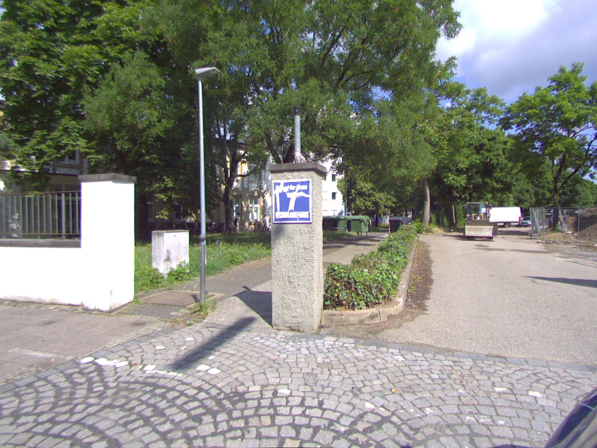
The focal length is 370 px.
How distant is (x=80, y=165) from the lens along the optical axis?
2374cm

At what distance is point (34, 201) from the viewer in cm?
599

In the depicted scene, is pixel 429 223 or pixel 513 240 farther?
pixel 429 223

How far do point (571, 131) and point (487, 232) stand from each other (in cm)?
920

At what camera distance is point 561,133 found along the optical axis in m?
25.2

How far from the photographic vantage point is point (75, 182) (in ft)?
71.7

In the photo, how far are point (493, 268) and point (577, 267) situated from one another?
2.64 m

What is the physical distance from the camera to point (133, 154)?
14356 millimetres

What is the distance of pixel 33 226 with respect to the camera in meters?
6.02

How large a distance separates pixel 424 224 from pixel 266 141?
1853 cm

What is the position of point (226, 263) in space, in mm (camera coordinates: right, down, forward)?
(-1838, 948, 9371)

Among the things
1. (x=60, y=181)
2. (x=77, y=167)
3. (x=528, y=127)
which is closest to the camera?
(x=60, y=181)

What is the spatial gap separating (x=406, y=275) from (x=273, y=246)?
3.76 metres

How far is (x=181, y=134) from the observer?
13.8 m

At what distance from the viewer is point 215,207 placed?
16634 millimetres

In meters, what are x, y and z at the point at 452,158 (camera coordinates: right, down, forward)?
(13.69, -5.57, 33.13)

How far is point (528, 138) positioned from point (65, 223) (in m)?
33.9

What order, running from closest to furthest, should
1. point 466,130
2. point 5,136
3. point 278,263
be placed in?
point 278,263
point 5,136
point 466,130

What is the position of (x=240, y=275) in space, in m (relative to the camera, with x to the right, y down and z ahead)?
(-1.25, 1.06, 7.85)

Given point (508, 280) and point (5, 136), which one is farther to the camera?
point (5, 136)

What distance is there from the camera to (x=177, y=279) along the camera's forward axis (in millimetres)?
7432

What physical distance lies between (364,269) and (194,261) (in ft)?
16.3

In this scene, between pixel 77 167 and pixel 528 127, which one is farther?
pixel 528 127
